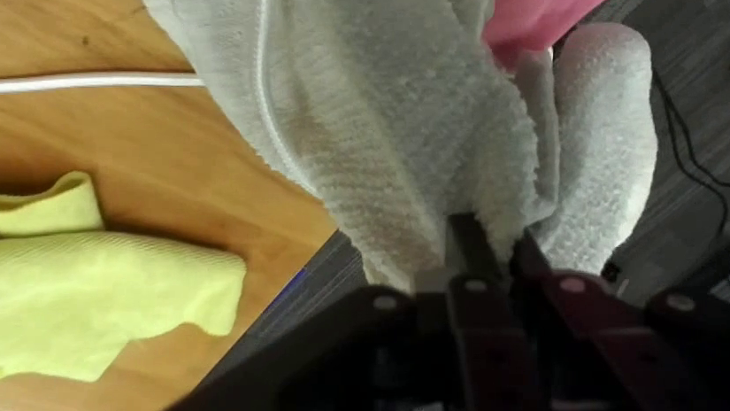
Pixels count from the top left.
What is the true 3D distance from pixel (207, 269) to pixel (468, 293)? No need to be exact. about 30 cm
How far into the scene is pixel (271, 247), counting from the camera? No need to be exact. about 42 cm
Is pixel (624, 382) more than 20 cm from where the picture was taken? no
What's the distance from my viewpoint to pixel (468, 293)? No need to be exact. about 12 cm
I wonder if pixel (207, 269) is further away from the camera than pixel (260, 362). yes
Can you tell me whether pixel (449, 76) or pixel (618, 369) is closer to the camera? pixel (618, 369)
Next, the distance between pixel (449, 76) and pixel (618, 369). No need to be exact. about 10 cm
